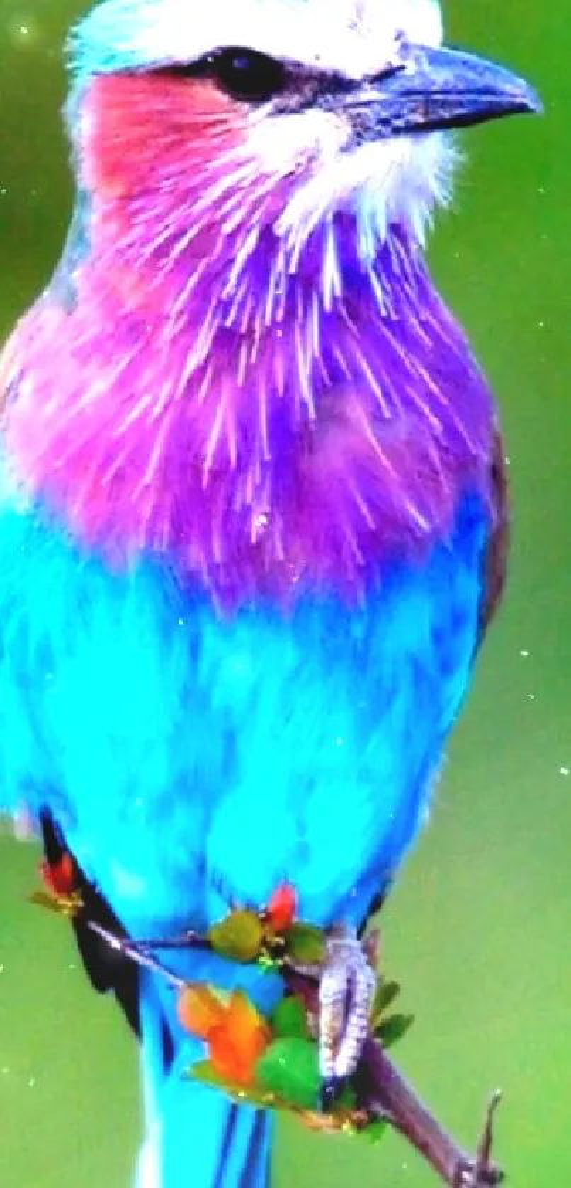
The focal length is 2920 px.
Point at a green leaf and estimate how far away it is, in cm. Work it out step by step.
Location: (230, 1086)
Opposite edges: (190, 1068), (275, 1105)
Apparent size = √((275 - 190)² + (1105 - 1068)²) = 93 px
True size ≈ 1.6 cm
Depth = focal length · true size / apparent size = 2920 · 1.6 / 93 = 50.2 cm
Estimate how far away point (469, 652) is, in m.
0.551
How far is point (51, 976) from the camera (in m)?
0.577
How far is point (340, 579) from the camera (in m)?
0.523
